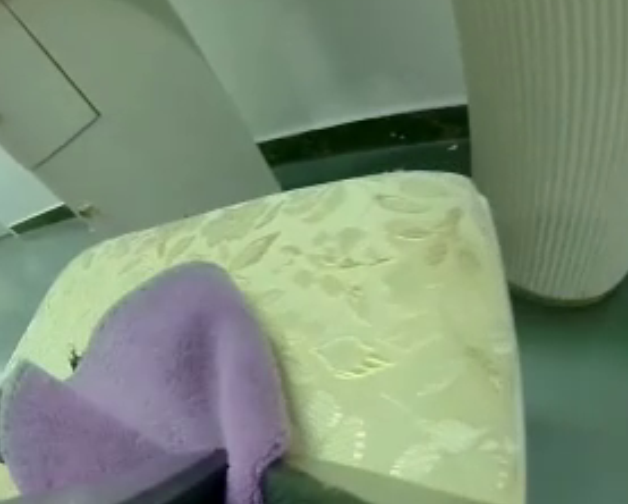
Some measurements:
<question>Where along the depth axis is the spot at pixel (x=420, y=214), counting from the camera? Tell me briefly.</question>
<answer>155 millimetres, roughly.</answer>
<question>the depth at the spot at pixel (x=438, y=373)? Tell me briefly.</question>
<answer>Roughly 107 millimetres from the viewpoint.</answer>
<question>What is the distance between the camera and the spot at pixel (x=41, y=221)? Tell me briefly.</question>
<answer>Maybe 1716 millimetres.</answer>
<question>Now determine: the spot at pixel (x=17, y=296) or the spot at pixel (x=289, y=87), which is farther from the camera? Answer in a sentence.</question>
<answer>It would be the spot at pixel (x=17, y=296).</answer>
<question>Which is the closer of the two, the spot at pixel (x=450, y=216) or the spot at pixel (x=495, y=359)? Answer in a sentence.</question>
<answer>The spot at pixel (x=495, y=359) is nearer the lens.</answer>
